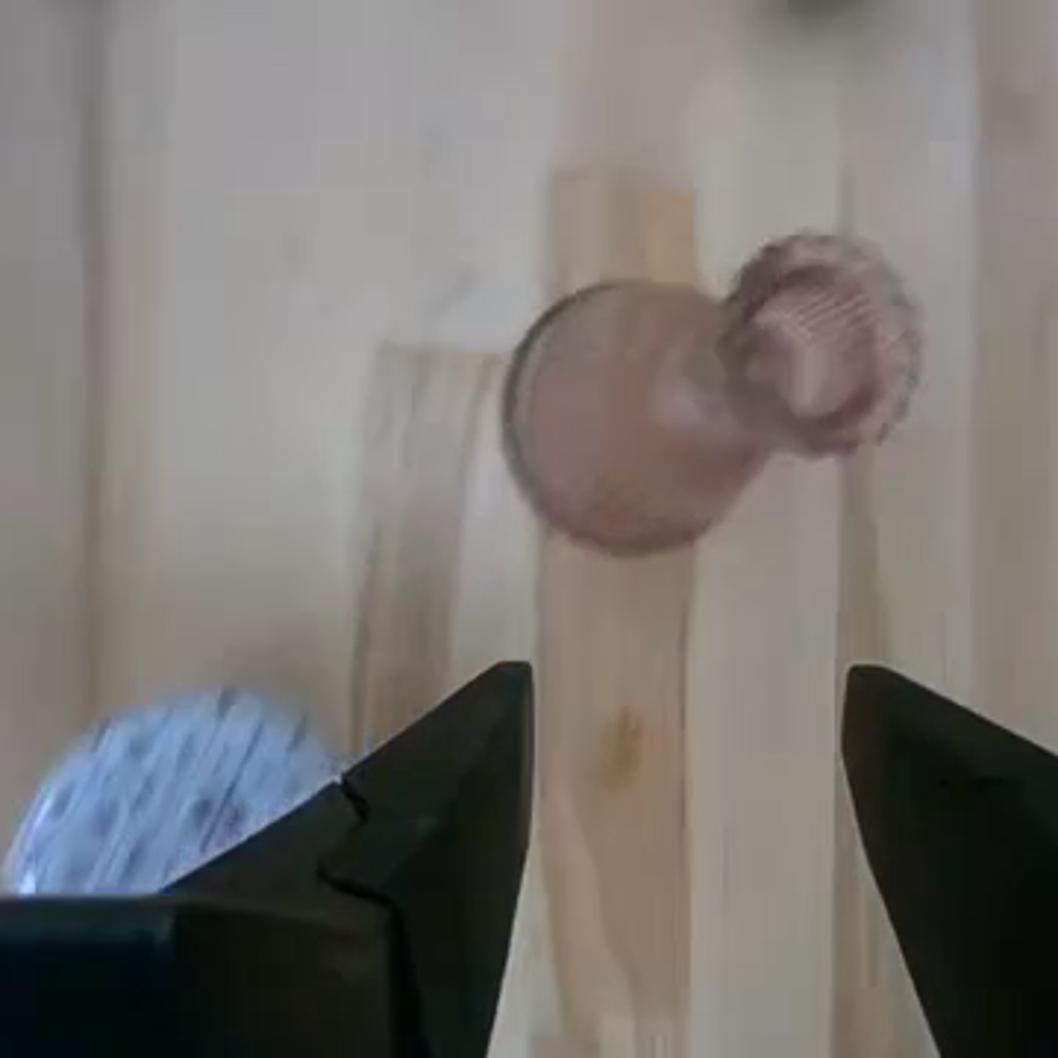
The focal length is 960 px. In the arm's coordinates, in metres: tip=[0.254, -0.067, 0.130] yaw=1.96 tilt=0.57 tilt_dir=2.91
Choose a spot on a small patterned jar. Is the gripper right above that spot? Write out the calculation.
Small patterned jar: at (177, 824)
Where the gripper would land: (467, 671)
Offset right in the picture: about -0.061 m
Offset up in the picture: about -0.025 m
Picture right, in the arm's axes = (cos(yaw), sin(yaw)) = (cos(1.96), sin(1.96)) = (-0.379, 0.925)
Picture up, in the arm's axes = (-sin(yaw), cos(yaw)) = (-0.925, -0.379)
Move = offset right * picture right + offset up * picture up = -0.061 * (-0.379, 0.925) + (-0.025) * (-0.925, -0.379) = (0.046, -0.047) m
New position = tip + move = (0.254, -0.067) + (0.046, -0.047) = (0.300, -0.114) m
Length of the move = sqrt(0.046^2 + (-0.047)^2) = 0.066 m
Lined up (within 0.02 m)? 0.066 >= 0.02, so no
